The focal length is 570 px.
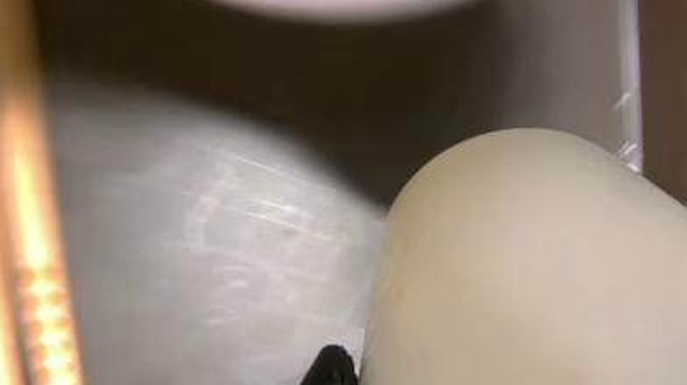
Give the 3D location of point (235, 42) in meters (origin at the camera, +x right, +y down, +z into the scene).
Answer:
(-0.025, -0.035, 0.130)

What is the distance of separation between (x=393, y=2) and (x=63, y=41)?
2.92 inches

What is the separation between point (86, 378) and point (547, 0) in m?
0.160

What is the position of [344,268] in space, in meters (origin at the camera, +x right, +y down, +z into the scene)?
(0.000, 0.022, 0.166)

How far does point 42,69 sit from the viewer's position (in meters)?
0.121

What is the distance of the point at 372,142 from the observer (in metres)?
0.151

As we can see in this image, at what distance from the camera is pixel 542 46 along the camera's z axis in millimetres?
153

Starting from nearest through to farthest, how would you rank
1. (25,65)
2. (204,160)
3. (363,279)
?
(25,65)
(204,160)
(363,279)

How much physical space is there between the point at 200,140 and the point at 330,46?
39mm

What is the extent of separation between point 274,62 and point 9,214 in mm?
70

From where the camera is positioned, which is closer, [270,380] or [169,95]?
[169,95]

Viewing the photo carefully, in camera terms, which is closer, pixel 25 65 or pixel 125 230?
pixel 25 65

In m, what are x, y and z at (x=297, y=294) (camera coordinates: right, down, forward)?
(-0.013, 0.029, 0.165)

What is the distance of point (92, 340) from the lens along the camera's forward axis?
15.2 centimetres

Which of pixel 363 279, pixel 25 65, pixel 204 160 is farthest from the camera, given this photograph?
pixel 363 279

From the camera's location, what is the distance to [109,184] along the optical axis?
0.136 metres

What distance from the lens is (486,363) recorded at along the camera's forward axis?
68 mm

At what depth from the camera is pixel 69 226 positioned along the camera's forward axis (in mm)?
137

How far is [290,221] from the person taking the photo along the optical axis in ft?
0.506

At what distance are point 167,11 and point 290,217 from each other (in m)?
0.060

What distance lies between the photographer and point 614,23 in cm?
15.6

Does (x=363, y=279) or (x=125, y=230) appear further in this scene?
(x=363, y=279)

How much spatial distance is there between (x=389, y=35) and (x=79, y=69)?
2.82 inches
